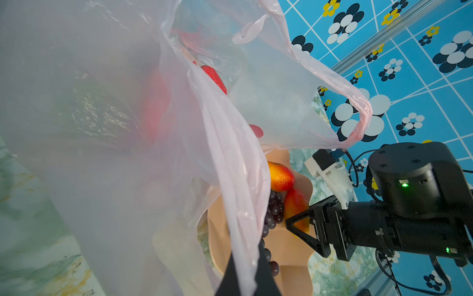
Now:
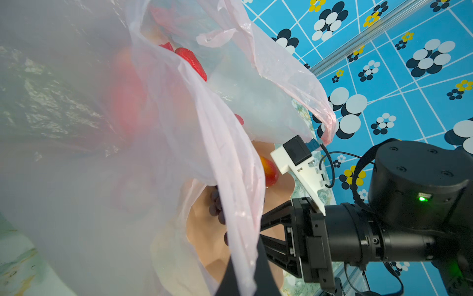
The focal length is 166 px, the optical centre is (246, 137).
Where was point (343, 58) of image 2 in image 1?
[361, 58]
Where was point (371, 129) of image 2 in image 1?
[396, 130]
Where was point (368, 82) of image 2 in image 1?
[391, 81]
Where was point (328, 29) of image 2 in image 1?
[344, 32]
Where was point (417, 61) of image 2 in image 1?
[446, 56]
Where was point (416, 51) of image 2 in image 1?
[444, 46]
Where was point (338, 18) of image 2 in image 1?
[353, 20]
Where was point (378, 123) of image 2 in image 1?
[403, 124]
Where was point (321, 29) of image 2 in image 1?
[336, 33]
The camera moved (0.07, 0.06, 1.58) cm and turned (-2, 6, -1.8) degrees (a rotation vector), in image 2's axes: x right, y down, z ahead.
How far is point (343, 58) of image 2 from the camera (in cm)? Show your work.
Match in image 1: (361, 58)
Lens distortion: small, but non-square pixels can throw off triangulation
Depth ≈ 74.0 cm
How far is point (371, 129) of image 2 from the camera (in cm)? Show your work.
Match in image 1: (396, 130)
Lens distortion: small
Corrected for the turn = (396, 130) rotated by (2, -6, 1.8) degrees = (367, 129)
Parallax in x = 367 - 371 = -4 px, too small to triangulate
Depth ≈ 64.5 cm
